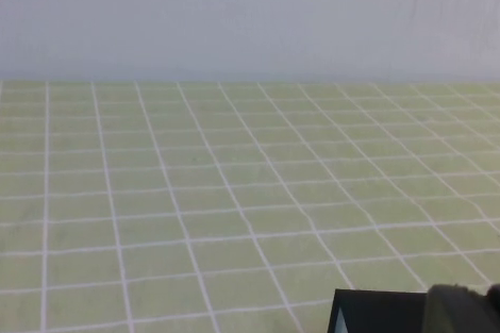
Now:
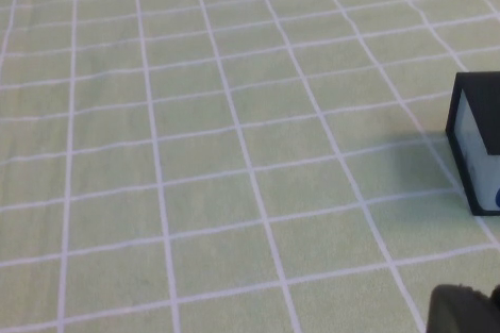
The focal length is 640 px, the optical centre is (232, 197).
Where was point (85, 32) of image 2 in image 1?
out of view
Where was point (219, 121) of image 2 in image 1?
[112, 315]
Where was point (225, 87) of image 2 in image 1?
[121, 278]
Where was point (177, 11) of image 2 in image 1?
[84, 195]
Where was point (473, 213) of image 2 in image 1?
out of view
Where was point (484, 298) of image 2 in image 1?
on the gripper
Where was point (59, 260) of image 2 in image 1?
out of view
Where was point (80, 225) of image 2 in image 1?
out of view
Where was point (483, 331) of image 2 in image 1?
on the gripper
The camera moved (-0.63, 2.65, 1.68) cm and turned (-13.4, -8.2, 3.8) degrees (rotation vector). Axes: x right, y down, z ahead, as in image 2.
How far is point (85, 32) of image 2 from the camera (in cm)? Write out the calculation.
In image 1: out of view, so can't triangulate
Estimated depth ≈ 47.9 cm
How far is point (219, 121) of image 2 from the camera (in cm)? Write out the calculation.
In image 1: (112, 315)
Lens distortion: small
With the camera's turn undone = (112, 315) rotated by (13.4, 8.2, -3.8) degrees = (209, 168)
Disparity in y = 168 − 121 = 47 px
Pixels from centre = 168 − 197 = -29 px
Depth = (focal length × move down − pixels from centre × move ahead) ÷ disparity = (640 × 2.65 − (-29) × 1.68) ÷ 47 = (1696 − (-48.72)) ÷ 47 = 1744.72 ÷ 47 = 37.1 cm
